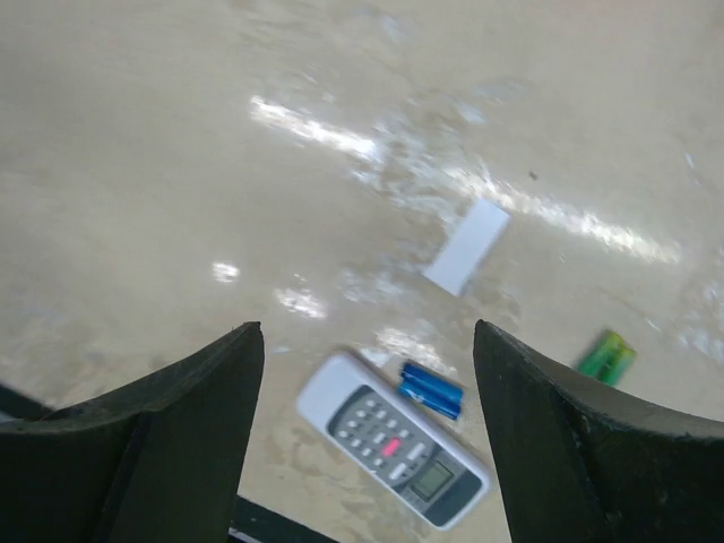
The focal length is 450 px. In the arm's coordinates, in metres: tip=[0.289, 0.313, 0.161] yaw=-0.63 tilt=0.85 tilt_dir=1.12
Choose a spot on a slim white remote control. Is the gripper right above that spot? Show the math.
Slim white remote control: at (380, 429)
Going straight down, the gripper lands at: (412, 295)
Error right in the image ≈ -0.019 m
Error up in the image ≈ -0.087 m
Image right, in the arm's axes = (cos(yaw), sin(yaw)) = (cos(-0.63), sin(-0.63)) = (0.808, -0.589)
Image up, in the arm's axes = (-sin(yaw), cos(yaw)) = (0.589, 0.808)
Move = error right · image right + error up · image up = -0.019 · (0.808, -0.589) + (-0.087) · (0.589, 0.808) = (-0.067, -0.059) m
Target = tip + move = (0.289, 0.313) + (-0.067, -0.059) = (0.222, 0.254) m
Length of the move = √((-0.067)² + (-0.059)²) = 0.089 m
Lined up (within 0.02 m)? 0.089 ≥ 0.02, so no
